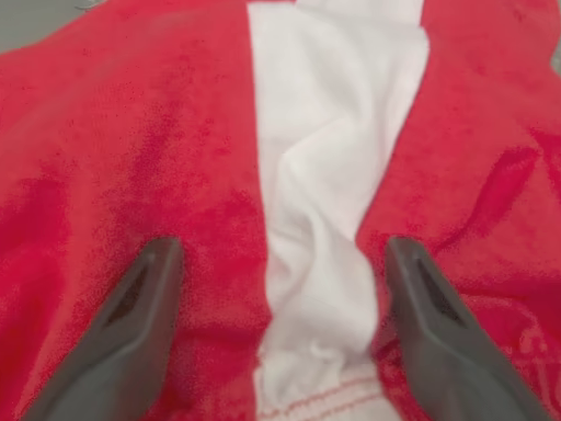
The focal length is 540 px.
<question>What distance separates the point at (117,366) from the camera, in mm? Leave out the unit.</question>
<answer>74</answer>
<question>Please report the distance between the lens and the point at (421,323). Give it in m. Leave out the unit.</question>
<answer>0.082</answer>
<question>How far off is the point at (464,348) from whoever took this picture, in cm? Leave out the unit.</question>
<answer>7.7</answer>
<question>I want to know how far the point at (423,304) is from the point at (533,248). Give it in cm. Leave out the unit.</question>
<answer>3.4</answer>
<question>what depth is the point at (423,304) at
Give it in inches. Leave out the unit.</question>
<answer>3.4</answer>
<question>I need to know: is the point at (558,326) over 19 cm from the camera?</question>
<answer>No.</answer>
